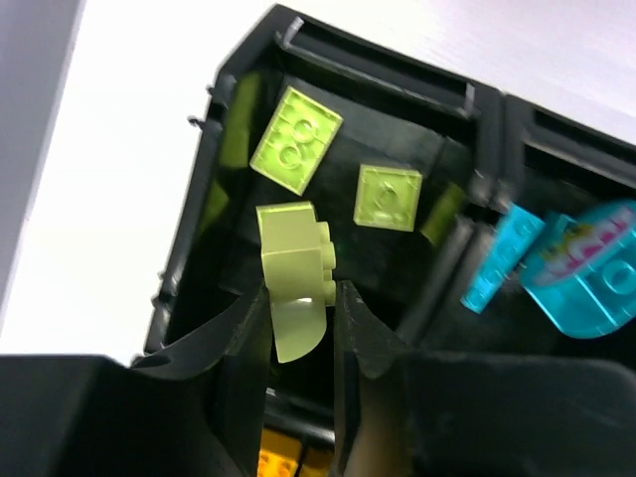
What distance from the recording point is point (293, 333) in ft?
0.474

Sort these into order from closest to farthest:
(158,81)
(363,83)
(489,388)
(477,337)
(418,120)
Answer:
(489,388) → (363,83) → (418,120) → (158,81) → (477,337)

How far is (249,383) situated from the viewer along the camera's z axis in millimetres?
97

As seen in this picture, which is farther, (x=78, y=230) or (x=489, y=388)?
(x=78, y=230)

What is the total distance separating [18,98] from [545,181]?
33.0 cm

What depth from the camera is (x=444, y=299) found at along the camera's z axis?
0.556 ft

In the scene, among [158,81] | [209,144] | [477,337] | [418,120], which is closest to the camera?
[209,144]

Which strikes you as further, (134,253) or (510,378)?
(134,253)

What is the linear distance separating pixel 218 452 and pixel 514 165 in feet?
0.495

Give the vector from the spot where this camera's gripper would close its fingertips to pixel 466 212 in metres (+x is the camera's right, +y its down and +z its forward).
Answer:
(0.068, -0.030, 0.008)

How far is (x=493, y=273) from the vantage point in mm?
220

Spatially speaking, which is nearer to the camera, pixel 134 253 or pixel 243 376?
pixel 243 376

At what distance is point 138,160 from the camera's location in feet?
0.811

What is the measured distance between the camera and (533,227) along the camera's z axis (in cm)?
21.1

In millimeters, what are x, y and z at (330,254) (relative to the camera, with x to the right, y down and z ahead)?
(6, 4, 137)

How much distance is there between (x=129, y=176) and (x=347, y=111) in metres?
0.145

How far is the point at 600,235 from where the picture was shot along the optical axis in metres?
0.176

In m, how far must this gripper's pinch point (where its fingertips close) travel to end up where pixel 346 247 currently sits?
0.098

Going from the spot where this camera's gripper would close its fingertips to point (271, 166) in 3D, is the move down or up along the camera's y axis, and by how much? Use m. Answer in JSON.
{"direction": "up", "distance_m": 0.060}

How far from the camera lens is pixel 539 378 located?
3.3 centimetres

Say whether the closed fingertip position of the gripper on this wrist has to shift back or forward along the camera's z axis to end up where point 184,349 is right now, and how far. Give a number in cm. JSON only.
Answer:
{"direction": "back", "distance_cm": 6.8}

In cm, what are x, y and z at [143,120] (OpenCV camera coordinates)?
(-10.6, -7.7, 24.0)

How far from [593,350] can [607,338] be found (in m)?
0.011

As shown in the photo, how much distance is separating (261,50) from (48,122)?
170mm

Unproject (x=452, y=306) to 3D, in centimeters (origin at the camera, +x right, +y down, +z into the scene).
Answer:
(6.1, 2.7, 17.0)

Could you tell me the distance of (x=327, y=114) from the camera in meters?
0.206

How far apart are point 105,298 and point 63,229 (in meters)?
0.056
